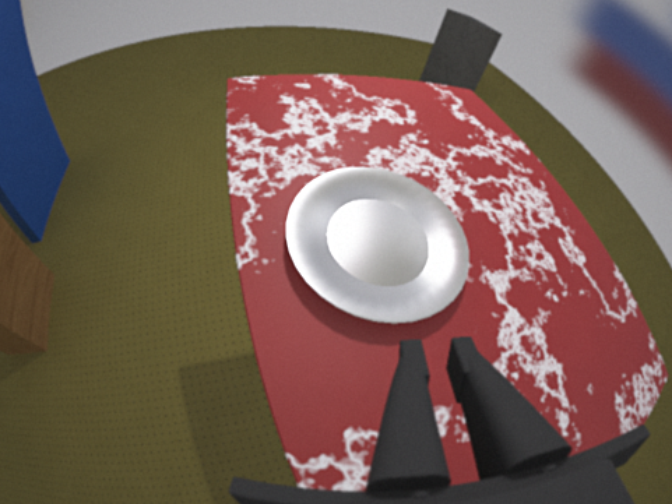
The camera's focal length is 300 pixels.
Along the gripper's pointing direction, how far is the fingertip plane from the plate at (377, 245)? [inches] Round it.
Measured along the approach axis, the fingertips are short of the plate at (377, 245) by 9 inches.
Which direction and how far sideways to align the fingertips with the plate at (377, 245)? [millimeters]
Compared with the fingertips, the plate at (377, 245) sits off to the side by 19 millimeters left.
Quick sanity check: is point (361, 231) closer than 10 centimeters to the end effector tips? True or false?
False.
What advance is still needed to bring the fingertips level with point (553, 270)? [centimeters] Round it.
The forward offset of point (553, 270) from the gripper's fingertips along the tool axis is 27 centimeters.
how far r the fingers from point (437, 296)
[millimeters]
The gap between the jaw tips and point (437, 296) is about 194 millimeters.
